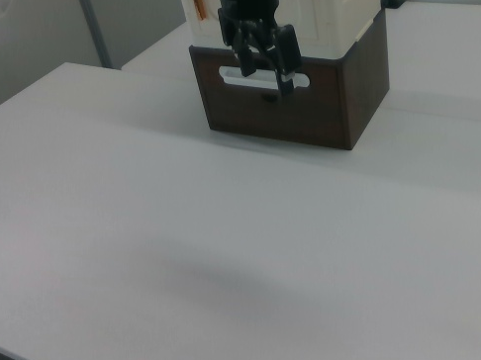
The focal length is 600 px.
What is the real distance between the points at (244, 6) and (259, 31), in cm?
4.3
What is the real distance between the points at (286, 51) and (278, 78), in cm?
5.1
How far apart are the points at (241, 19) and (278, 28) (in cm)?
4.8
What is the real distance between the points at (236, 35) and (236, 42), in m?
0.013
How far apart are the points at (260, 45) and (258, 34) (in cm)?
1.5
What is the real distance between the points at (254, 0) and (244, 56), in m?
0.135
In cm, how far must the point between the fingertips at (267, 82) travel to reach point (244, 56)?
5.2
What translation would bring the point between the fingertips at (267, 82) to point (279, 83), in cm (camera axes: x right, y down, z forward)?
1.9, 0.5, -4.9
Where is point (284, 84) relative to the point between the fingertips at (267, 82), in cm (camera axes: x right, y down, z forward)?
2.6, 0.6, -5.0
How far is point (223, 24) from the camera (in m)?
0.847
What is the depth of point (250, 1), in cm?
74.5
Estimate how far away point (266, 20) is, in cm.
76.5
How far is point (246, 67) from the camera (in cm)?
87.6
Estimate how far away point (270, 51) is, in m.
0.786
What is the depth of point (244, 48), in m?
0.863
